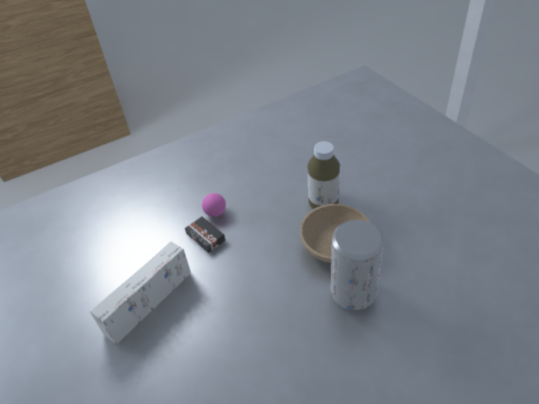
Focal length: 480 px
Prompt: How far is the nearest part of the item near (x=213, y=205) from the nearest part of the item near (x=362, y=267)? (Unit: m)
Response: 0.22

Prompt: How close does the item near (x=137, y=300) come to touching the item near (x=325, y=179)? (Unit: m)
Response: 0.22

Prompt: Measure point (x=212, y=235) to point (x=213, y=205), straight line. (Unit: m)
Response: 0.05

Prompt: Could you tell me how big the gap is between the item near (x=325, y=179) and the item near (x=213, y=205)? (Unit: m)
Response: 0.14

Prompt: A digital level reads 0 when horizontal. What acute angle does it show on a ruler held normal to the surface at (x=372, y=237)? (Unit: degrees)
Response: 90

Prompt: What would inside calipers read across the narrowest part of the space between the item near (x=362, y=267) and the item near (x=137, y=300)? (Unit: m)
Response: 0.21

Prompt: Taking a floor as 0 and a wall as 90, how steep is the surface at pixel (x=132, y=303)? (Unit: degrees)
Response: 89

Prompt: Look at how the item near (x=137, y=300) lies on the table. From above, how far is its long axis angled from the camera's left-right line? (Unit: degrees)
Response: 52

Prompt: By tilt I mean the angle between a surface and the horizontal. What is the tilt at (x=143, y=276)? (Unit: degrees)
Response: 1

